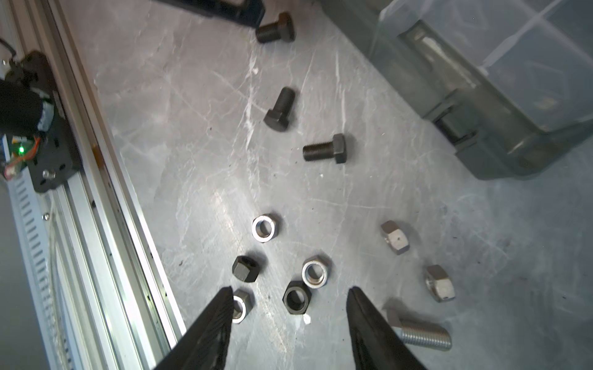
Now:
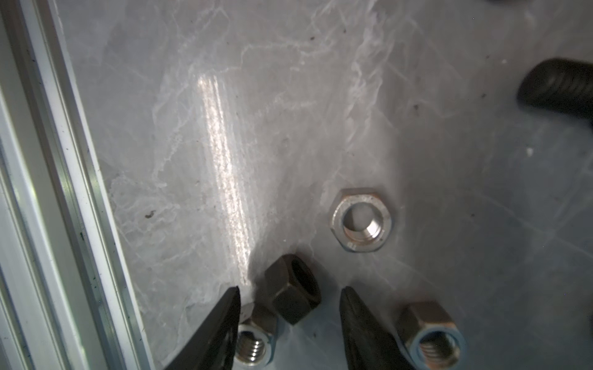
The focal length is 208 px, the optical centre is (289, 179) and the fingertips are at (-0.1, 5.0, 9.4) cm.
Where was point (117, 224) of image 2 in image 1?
[166, 274]
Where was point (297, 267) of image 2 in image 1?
[246, 259]
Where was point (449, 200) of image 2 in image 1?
[301, 206]
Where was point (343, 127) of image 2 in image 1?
[250, 192]
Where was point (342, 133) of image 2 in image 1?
[251, 195]
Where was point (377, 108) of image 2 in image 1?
[261, 181]
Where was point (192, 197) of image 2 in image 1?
[198, 247]
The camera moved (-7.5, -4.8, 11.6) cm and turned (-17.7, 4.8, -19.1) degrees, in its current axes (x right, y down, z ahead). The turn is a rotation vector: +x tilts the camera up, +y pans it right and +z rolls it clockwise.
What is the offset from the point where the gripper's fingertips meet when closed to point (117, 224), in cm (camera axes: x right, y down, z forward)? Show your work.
Same point in image 1: (166, 274)
Lens distortion: small, but non-square pixels can throw off triangulation
Estimated depth ≈ 11.3 cm
Right of the camera ≈ -9.4 cm
Down from the camera ≈ 2.3 cm
From the fingertips = (right, down, depth) - fingertips = (-9.4, 2.3, 11.3) - (-0.1, 5.0, 9.4) = (-9.3, -2.7, 1.9) cm
Between the fingers? no
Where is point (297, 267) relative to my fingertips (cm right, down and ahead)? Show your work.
Same point in image 1: (246, 259)
Lens distortion: small
With the camera's turn undone = (246, 259) rotated by (17.7, -4.8, 19.1) degrees = (218, 173)
Shift in y = 173 - 267 = -94 px
Pixels from centre = 173 - 179 = -6 px
Depth = (focal length * move down - pixels from centre * move ahead) / shift = (208 * (-4.8) - (-6) * 11.6) / (-94) = (-998.4 - (-69.6)) / (-94) = -928.8 / (-94) = 9.9 cm
Right of the camera ≈ 0.4 cm
Down from the camera ≈ 4.0 cm
From the fingertips = (right, down, depth) - fingertips = (0.4, 4.0, 9.9) - (-0.1, 5.0, 9.4) = (0.5, -1.0, 0.5) cm
Between the fingers? maybe
